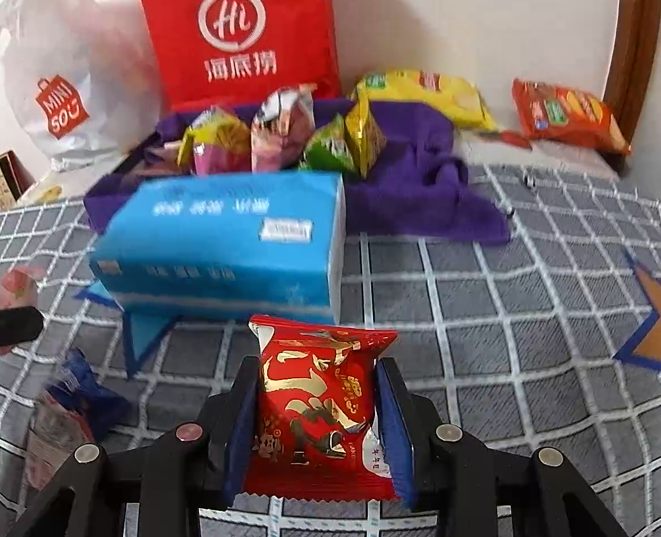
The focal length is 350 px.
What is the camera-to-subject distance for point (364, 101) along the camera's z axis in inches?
11.03

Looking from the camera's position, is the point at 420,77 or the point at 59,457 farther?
the point at 420,77

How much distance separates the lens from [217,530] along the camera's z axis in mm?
118

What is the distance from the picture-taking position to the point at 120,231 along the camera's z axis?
0.193 m

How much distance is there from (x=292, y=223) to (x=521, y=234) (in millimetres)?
183

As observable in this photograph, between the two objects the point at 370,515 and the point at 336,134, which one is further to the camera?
the point at 336,134

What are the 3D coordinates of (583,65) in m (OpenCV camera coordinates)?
(0.407, -0.329, 0.375)

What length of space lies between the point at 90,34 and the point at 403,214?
0.454m

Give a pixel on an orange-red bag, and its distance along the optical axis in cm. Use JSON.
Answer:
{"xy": [566, 114], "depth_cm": 36.9}

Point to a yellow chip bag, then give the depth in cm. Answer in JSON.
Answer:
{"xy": [425, 97], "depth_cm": 38.4}

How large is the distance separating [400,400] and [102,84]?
1.616 feet

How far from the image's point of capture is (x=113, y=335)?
206mm

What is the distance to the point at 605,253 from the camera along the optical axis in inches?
9.05

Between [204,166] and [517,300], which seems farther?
[204,166]

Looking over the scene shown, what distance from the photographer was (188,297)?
19.5 cm

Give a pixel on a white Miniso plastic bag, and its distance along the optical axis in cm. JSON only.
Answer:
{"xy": [52, 81], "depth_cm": 30.8}

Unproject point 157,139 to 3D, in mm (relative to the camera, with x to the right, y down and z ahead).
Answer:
(-212, -161, 372)

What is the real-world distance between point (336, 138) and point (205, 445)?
253mm

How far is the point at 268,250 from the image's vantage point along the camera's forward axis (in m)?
0.172

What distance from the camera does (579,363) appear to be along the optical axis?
16.7cm

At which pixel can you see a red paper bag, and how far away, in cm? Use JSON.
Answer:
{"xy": [239, 12], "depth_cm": 31.0}
